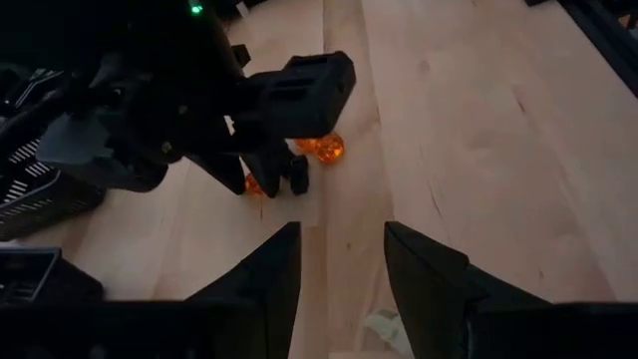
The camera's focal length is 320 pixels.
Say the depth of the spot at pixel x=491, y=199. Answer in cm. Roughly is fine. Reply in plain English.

19 cm.

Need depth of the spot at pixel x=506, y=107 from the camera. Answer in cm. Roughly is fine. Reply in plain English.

It's roughly 22 cm from the lens.

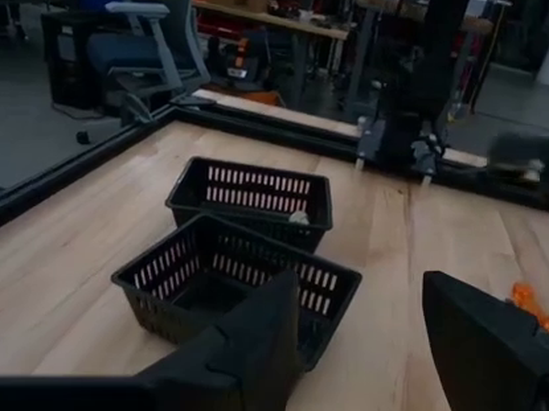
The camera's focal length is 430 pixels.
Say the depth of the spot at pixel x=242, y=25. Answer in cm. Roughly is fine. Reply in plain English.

281 cm.

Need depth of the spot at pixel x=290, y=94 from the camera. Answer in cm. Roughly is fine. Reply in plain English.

It's roughly 314 cm from the lens.

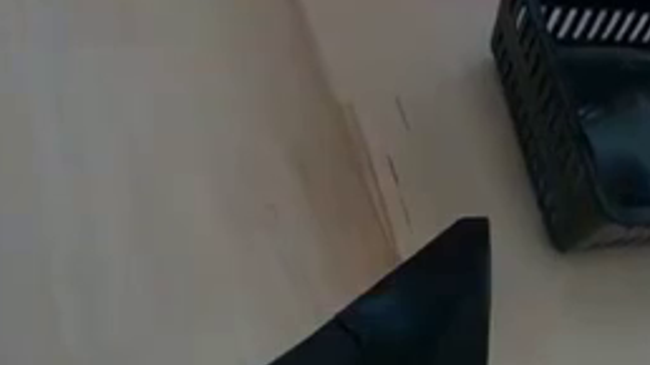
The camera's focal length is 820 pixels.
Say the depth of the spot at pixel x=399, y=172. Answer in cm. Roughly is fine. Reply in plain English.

27 cm.

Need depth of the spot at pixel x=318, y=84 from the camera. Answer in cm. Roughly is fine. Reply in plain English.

It's roughly 28 cm from the lens.

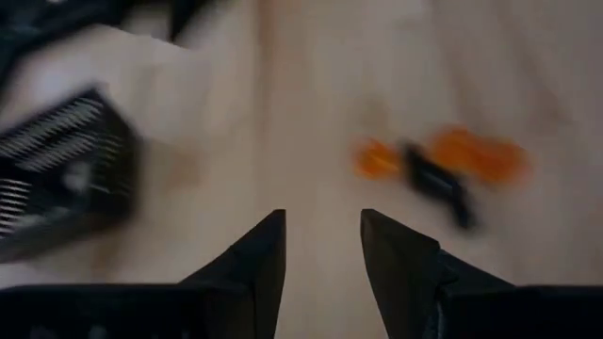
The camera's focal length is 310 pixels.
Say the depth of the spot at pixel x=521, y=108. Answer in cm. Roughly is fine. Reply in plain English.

17 cm.

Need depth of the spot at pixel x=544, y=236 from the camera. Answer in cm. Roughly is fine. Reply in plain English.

It's roughly 14 cm from the lens.

